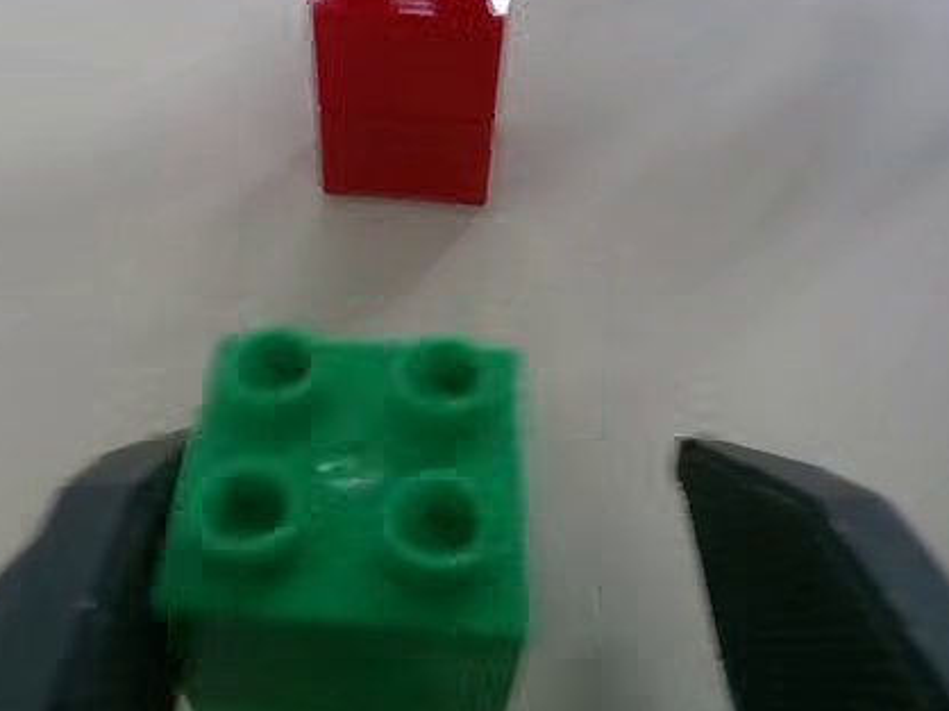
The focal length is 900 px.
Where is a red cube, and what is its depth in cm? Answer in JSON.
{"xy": [412, 1], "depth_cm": 14.8}
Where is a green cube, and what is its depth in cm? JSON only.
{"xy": [346, 596], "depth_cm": 7.2}
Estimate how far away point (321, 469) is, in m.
0.08
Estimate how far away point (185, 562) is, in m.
0.08
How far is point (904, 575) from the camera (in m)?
0.07
